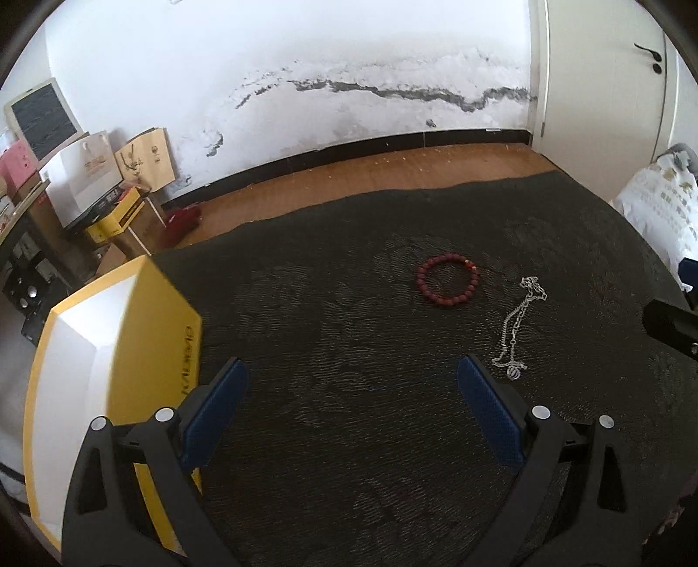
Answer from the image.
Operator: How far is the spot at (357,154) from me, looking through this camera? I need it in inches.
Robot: around 55.2 inches
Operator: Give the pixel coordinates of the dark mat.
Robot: (349,436)
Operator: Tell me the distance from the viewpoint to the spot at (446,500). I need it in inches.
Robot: around 5.3 inches
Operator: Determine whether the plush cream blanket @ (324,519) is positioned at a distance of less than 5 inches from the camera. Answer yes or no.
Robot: not in view
